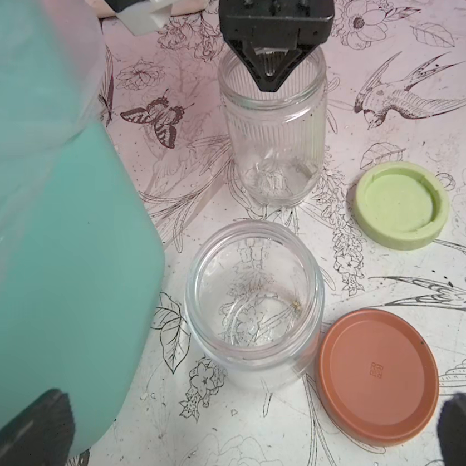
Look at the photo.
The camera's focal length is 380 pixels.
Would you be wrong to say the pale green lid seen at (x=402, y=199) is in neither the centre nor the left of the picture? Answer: No
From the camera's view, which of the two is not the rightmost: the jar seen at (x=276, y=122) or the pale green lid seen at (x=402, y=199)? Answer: The jar
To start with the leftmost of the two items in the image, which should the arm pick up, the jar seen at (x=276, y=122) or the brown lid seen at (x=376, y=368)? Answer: The jar
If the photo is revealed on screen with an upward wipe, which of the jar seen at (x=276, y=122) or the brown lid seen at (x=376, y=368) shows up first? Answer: The brown lid
